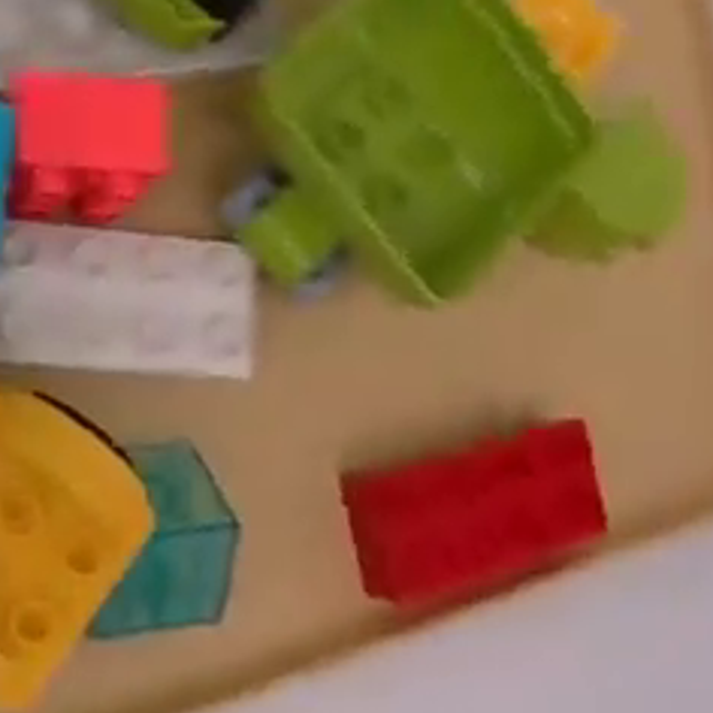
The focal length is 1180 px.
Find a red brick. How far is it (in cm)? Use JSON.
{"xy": [472, 512], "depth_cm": 29.1}
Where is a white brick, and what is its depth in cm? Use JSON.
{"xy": [119, 303], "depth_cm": 26.8}
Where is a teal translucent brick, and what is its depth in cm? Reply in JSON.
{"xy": [176, 542], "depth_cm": 26.0}
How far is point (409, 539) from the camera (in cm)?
28.5
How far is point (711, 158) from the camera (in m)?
0.345
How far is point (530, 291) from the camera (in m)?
0.322
